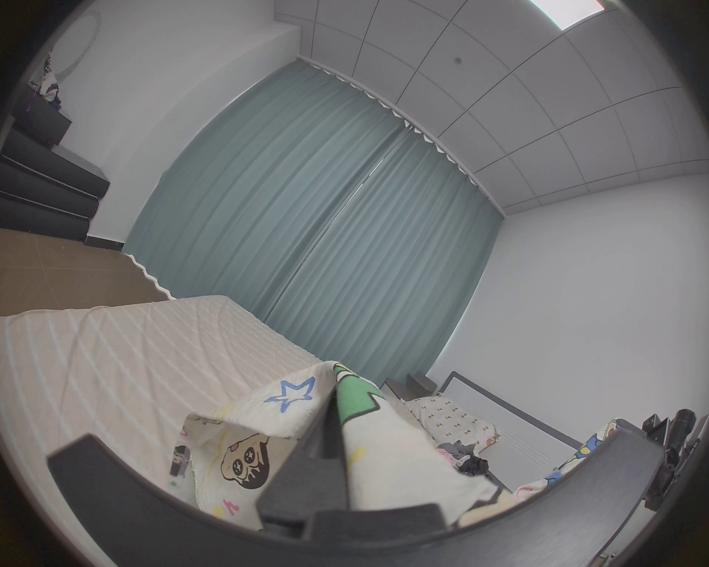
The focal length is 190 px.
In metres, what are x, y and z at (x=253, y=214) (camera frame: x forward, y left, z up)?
(1.443, 0.839, 0.576)

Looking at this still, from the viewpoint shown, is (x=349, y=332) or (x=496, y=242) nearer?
(x=349, y=332)

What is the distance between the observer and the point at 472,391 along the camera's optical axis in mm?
1251

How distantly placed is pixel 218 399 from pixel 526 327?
6.284 ft

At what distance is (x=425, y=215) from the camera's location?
1.809 meters

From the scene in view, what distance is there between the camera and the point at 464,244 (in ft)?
6.340

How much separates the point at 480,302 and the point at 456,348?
552mm

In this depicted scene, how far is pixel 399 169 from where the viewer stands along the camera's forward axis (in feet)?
5.680

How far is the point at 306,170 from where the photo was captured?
5.008ft

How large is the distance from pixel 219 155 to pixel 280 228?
0.969 metres

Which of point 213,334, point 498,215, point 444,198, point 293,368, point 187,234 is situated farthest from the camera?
point 498,215

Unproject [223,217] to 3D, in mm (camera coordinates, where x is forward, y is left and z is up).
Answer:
(1384, 1099, 557)

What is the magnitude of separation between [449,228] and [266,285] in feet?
6.222

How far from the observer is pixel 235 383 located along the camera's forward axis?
54.9cm

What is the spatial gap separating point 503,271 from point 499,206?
972 millimetres

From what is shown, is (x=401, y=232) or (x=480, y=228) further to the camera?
(x=480, y=228)

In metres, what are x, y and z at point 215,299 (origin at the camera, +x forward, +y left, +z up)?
(1.037, 0.861, -0.104)

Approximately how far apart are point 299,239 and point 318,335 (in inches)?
32.77

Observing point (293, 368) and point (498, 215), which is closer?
point (293, 368)

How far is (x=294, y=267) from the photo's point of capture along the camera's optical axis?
1.532 meters

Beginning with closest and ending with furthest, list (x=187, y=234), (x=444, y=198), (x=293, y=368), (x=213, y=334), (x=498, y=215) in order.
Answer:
(x=213, y=334)
(x=293, y=368)
(x=187, y=234)
(x=444, y=198)
(x=498, y=215)

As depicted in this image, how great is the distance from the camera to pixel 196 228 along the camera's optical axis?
1330 mm

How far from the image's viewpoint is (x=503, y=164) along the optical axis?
1.509 m
